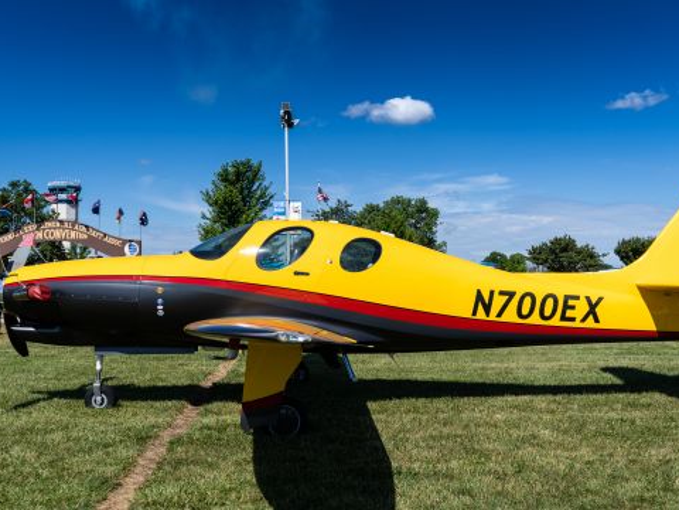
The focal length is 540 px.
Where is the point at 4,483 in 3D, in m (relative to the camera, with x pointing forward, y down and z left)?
(5.47, 2.20, 3.21)

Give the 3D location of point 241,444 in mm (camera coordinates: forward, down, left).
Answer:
(6544, 2243, 1158)

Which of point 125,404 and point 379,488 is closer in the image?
point 379,488

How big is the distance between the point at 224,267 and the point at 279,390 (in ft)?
6.01

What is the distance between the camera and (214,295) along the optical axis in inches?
291

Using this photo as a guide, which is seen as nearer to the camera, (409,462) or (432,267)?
(409,462)

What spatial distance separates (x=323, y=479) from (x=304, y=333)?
1495mm

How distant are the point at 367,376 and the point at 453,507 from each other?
6.09 m

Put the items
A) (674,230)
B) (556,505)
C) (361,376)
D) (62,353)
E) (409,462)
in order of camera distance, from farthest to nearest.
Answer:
(62,353), (361,376), (674,230), (409,462), (556,505)

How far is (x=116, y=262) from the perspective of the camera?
7.71 metres

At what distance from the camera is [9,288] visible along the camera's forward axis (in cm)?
778

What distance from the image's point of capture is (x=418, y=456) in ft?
19.4

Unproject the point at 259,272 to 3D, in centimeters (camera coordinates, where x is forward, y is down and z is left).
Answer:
(739, 24, 106)

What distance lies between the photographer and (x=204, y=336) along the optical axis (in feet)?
19.1

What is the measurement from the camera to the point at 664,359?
12266mm

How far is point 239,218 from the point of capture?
38362 mm

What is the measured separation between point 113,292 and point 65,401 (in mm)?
2485

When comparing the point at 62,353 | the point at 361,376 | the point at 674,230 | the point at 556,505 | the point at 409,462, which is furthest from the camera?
the point at 62,353

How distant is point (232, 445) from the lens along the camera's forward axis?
648 cm

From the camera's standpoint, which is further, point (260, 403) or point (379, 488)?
point (260, 403)

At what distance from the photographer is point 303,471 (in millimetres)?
5679

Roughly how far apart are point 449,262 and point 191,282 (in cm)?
364

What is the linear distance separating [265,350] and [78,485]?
2.40 meters
